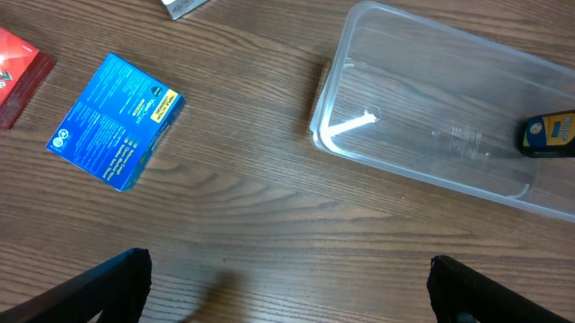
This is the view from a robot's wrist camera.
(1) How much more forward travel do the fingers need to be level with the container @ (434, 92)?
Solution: about 283 mm
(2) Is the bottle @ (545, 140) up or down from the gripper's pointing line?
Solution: down
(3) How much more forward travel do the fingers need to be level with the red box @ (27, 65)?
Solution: about 212 mm
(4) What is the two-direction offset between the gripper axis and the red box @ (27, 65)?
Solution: 245 mm left, 34 mm up
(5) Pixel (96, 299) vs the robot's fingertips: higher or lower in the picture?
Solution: lower
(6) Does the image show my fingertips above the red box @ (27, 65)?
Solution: nope
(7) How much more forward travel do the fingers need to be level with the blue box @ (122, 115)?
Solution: about 202 mm
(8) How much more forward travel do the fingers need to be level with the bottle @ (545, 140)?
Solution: about 235 mm
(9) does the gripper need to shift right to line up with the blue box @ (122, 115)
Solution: nope
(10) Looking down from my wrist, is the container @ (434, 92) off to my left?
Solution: nope
